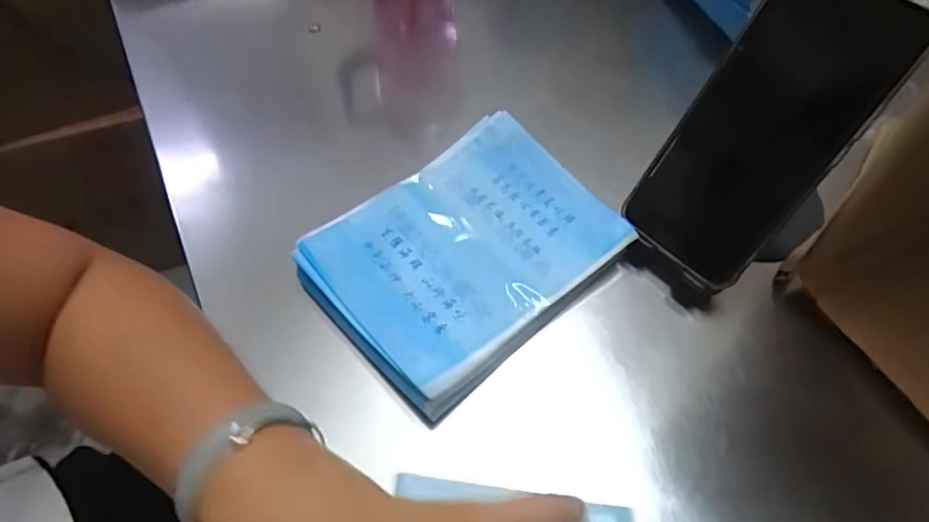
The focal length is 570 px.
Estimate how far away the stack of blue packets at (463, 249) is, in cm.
33.7
